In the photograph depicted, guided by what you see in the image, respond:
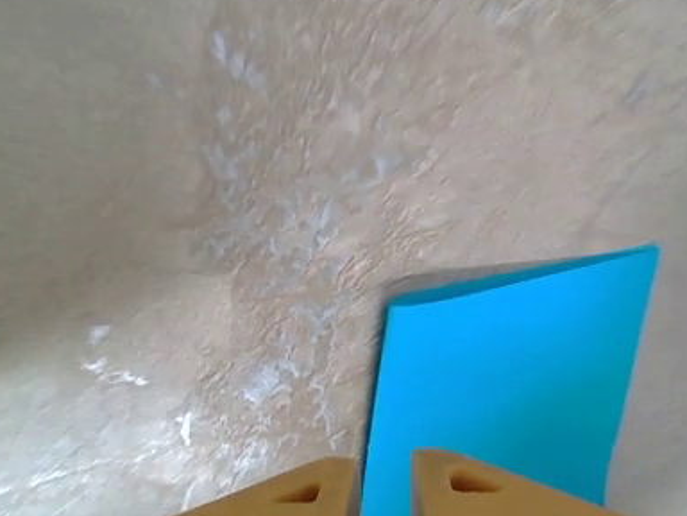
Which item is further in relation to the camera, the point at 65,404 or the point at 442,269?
the point at 442,269

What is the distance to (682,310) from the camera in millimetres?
211

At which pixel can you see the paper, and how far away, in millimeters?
[516, 377], 172 millimeters

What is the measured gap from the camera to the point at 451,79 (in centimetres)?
13.0

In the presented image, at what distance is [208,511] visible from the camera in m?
0.077

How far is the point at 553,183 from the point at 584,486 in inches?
4.09

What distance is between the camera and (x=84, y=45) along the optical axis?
9.3cm

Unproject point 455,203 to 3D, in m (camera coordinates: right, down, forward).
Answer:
(0.023, -0.011, 0.140)

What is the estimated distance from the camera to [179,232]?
0.358 feet

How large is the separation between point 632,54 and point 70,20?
124 millimetres

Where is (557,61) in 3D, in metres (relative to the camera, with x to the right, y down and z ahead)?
(0.045, -0.042, 0.144)

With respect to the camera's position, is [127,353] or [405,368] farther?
[405,368]

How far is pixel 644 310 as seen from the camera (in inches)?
7.76

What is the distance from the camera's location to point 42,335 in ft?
0.336

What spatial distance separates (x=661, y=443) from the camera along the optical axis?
0.759 feet

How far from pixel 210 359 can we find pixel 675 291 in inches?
5.82

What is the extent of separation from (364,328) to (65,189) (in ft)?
0.207

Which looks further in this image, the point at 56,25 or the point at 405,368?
the point at 405,368
